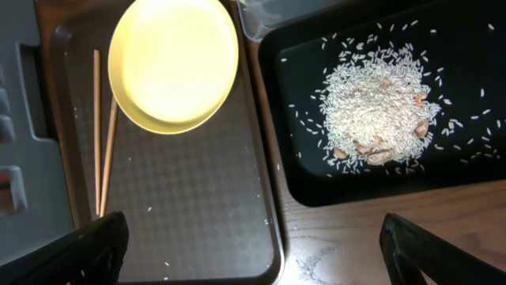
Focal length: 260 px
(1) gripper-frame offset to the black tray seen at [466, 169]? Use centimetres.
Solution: 21.3 right; 5.9 down; 14.7 forward
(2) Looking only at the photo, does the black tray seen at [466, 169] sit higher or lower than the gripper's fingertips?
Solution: higher
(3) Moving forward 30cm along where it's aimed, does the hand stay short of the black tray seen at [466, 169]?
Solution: no
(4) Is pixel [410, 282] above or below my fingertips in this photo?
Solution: below
